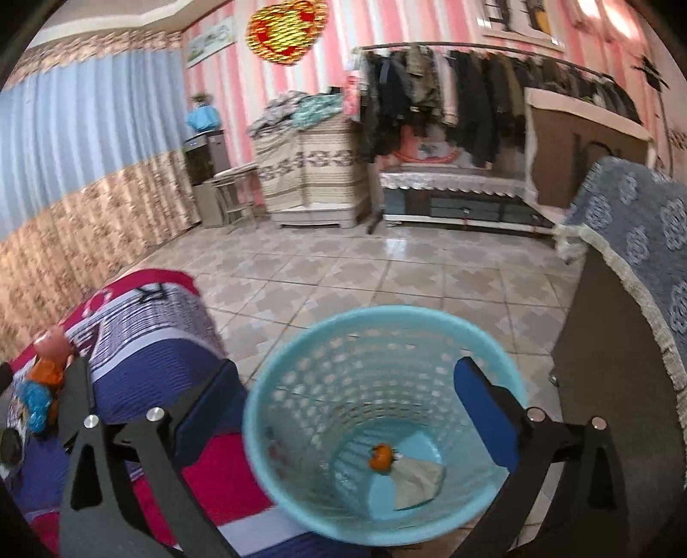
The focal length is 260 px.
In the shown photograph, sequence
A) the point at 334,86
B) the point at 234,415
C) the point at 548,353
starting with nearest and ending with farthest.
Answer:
1. the point at 234,415
2. the point at 548,353
3. the point at 334,86

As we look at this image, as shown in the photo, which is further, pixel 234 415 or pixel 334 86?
pixel 334 86

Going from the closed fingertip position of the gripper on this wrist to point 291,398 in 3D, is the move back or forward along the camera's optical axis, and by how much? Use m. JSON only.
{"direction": "forward", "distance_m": 0.134}

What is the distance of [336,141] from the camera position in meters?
1.603

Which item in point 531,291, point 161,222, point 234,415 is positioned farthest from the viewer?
point 161,222

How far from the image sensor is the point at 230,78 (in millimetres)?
1908

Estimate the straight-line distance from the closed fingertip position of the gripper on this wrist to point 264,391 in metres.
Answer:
0.142

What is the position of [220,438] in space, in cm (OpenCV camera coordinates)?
(-10.9, 13.7, 18.4)

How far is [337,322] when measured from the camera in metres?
0.298

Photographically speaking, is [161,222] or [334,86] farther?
[161,222]

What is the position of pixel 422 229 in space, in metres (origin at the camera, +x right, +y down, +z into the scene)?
(0.552, -0.373, 1.801)

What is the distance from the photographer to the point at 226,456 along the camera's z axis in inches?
6.62

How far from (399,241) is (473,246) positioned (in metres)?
0.482

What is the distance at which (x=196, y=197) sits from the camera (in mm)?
2475

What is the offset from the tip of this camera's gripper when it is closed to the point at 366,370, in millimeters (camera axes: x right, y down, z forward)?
(28, 81, 209)

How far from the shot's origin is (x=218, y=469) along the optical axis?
6.05 inches

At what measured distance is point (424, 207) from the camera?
1.736 m

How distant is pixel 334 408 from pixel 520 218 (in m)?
1.815

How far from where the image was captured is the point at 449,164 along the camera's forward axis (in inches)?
69.80

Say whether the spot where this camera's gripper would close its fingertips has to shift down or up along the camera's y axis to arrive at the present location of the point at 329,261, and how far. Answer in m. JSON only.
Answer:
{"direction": "up", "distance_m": 0.157}

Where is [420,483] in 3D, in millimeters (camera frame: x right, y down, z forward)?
(110, 292, 290)

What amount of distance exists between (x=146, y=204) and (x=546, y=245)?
137.52 inches

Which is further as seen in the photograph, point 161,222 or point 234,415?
point 161,222

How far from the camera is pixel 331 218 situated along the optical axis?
1.927 metres

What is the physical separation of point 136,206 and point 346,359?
108.51 inches

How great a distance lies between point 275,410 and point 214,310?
45.89 inches

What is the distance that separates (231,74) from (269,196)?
1529 mm
